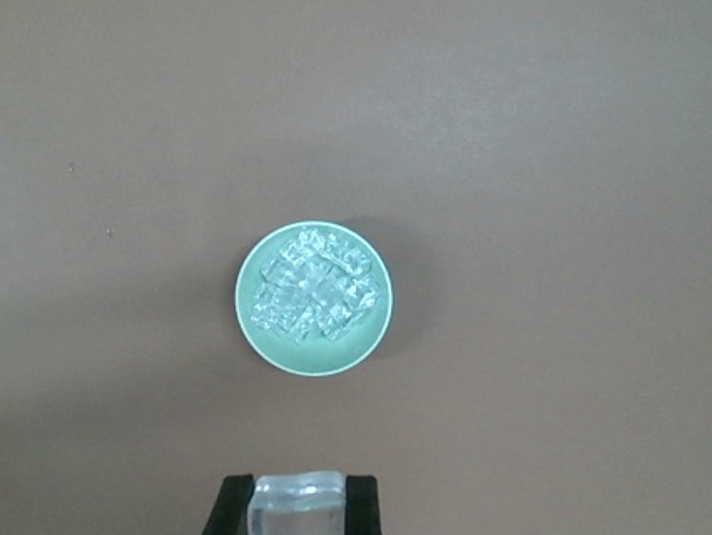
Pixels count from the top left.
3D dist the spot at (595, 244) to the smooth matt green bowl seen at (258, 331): 0.317 metres
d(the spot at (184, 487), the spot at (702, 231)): 0.547 metres
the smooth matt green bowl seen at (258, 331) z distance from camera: 0.563 metres
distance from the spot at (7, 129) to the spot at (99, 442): 0.308 metres
